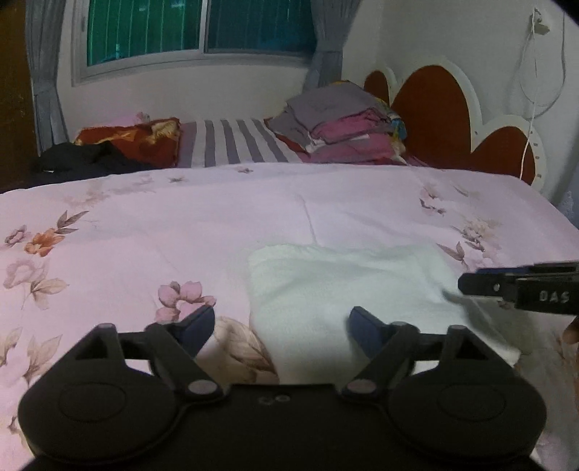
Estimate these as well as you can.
* **depth of the pink floral bedspread at (109, 225) (cm):** 26
* **the headboard at (434, 120) camera depth (cm):** 108
* **distance camera to the white garment at (347, 290) (cm):** 19
* **deeper of the point at (463, 50) and the point at (391, 272):** point at (463, 50)
* **range to the point at (102, 76) (cm):** 112
